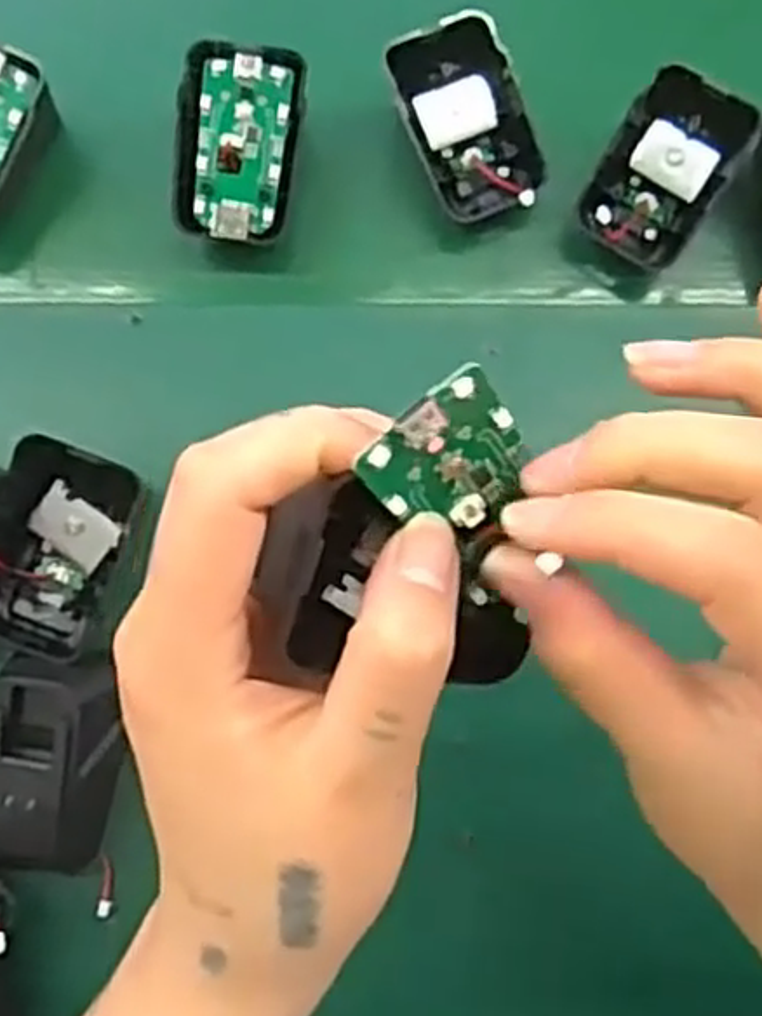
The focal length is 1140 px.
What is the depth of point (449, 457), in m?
0.231
